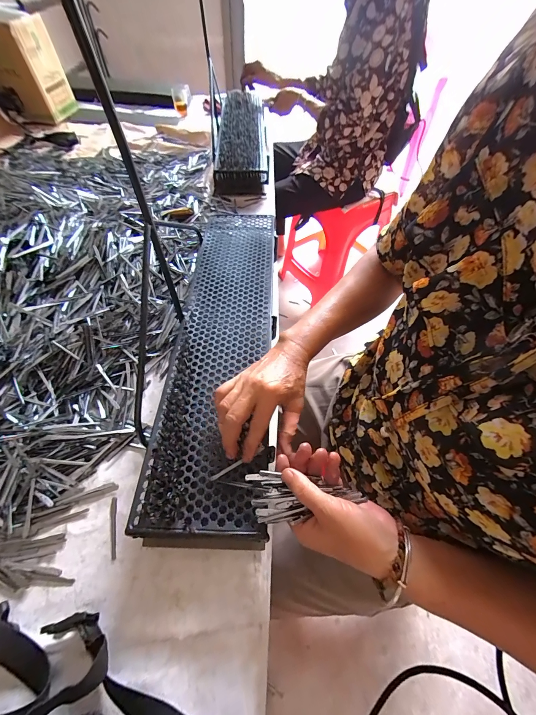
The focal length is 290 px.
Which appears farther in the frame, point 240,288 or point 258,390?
point 240,288

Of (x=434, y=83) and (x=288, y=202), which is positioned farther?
(x=434, y=83)

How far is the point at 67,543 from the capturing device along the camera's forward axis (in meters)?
0.338

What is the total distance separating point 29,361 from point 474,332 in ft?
1.863

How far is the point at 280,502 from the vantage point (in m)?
0.289

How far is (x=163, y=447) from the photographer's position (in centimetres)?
33.5

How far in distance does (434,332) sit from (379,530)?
0.596ft

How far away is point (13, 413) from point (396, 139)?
1.247m

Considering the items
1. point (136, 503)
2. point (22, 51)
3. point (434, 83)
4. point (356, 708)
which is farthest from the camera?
point (434, 83)

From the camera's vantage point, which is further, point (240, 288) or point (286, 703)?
point (286, 703)

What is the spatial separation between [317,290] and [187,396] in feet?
3.497

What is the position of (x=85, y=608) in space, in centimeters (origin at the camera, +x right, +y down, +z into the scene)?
(-19.6, 26.9, 30.6)

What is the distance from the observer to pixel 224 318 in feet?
1.501

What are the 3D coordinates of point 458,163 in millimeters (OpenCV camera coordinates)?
(165, -168, 247)

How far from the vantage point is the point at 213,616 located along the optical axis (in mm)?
299

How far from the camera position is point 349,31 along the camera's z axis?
0.763 m

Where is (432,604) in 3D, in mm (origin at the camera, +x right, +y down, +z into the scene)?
(133, 199, 230)

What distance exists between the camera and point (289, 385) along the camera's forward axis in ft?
1.048

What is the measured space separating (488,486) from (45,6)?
2.705 m

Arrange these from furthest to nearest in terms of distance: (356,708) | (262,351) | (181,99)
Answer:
(181,99), (356,708), (262,351)

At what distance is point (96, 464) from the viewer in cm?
38.7

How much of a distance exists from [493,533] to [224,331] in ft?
1.214

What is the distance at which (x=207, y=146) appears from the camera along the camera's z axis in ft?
3.241
